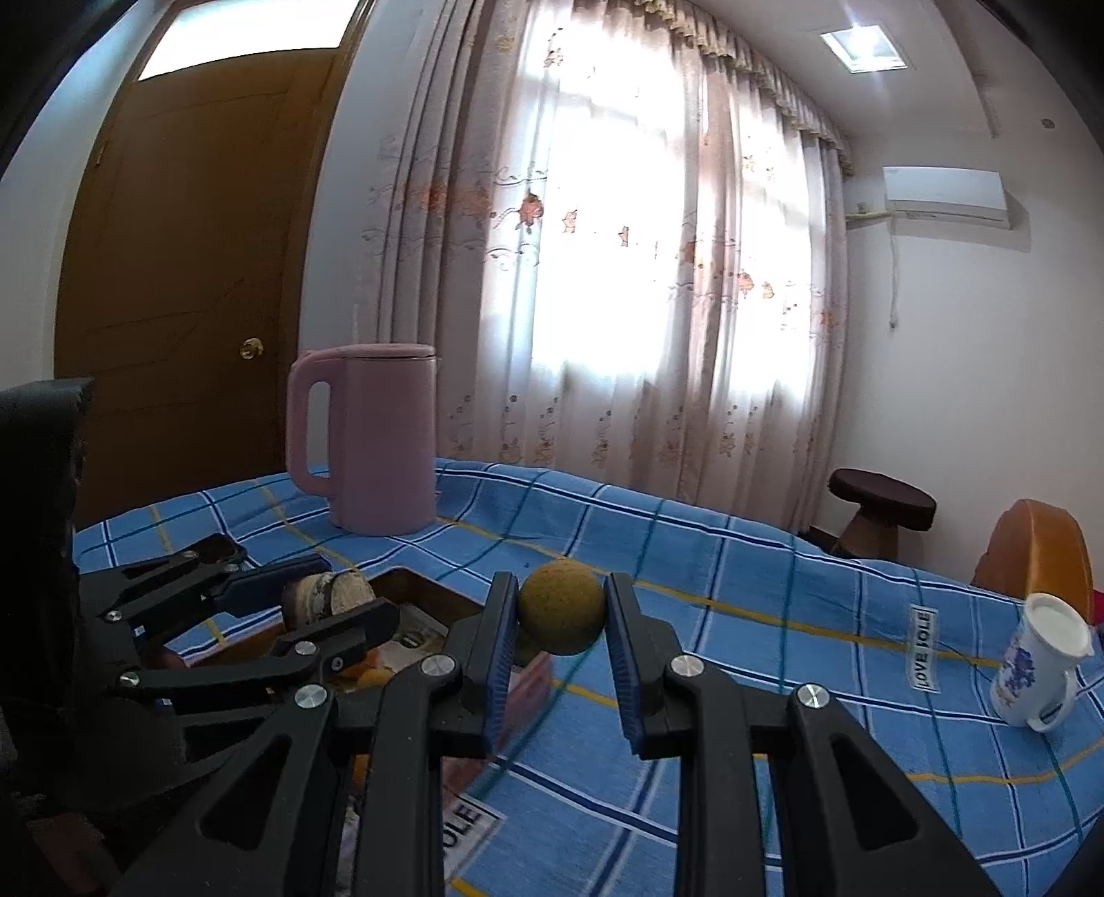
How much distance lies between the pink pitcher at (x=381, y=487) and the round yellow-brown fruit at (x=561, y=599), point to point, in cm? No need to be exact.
39

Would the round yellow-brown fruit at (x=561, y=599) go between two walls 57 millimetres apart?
yes

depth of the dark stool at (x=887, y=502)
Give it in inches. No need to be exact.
57

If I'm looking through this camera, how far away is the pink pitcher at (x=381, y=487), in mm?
448

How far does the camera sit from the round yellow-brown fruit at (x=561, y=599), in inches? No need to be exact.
4

